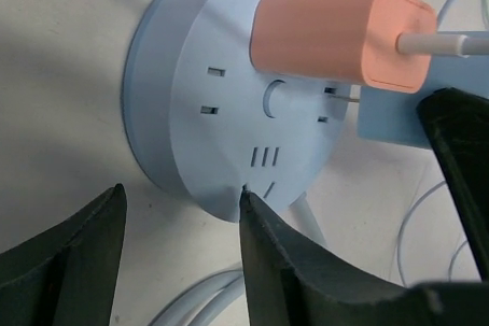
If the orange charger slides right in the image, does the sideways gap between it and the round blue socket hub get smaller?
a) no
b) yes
a
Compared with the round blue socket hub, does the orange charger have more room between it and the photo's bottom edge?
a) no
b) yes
b
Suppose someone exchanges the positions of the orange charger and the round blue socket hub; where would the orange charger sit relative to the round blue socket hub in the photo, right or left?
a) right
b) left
b
